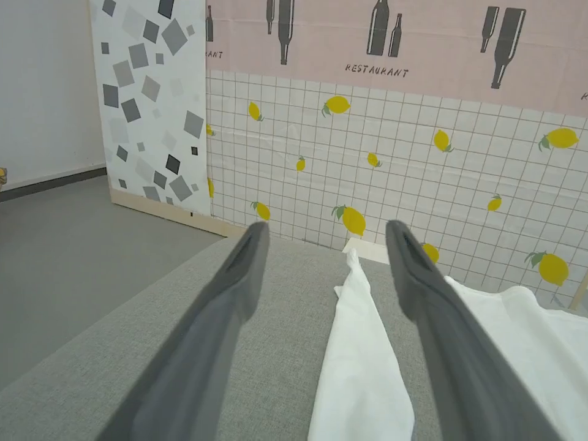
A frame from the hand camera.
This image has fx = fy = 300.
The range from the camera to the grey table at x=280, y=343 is 30.5 centimeters.
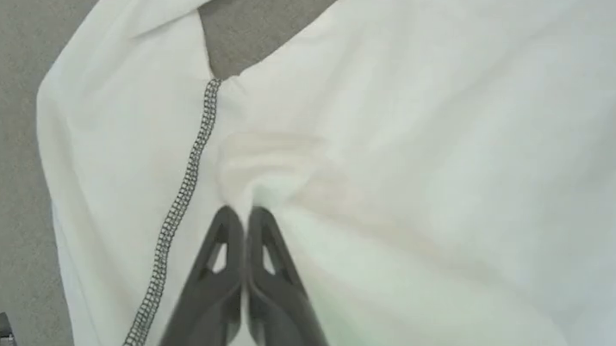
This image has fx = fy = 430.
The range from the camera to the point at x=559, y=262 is 16.3 centimeters.
